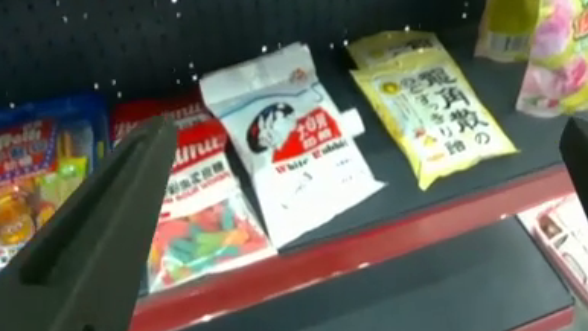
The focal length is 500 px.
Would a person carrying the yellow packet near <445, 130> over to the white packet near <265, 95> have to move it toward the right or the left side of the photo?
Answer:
left
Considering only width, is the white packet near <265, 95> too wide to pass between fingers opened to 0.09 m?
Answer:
yes
